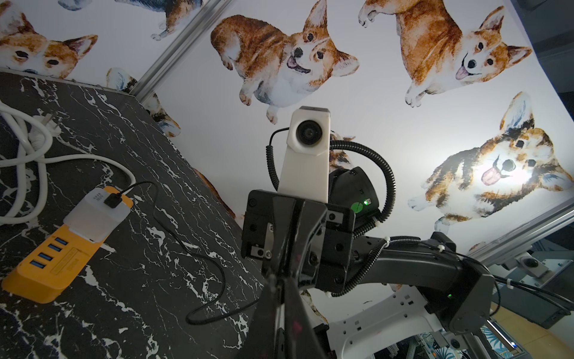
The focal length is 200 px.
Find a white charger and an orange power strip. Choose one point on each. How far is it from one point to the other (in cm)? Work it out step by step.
White charger: at (96, 214), depth ~ 25.3 cm
Orange power strip: at (55, 258), depth ~ 23.2 cm
Difference across the image ~ 5.2 cm
Depth difference = 25.3 - 23.2 = 2.1 cm
Straight-line distance = sqrt(difference across the image**2 + depth difference**2) = sqrt(5.2**2 + 2.1**2) = 5.6 cm
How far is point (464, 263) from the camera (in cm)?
30.6
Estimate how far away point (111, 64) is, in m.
0.518
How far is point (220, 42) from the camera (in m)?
0.607
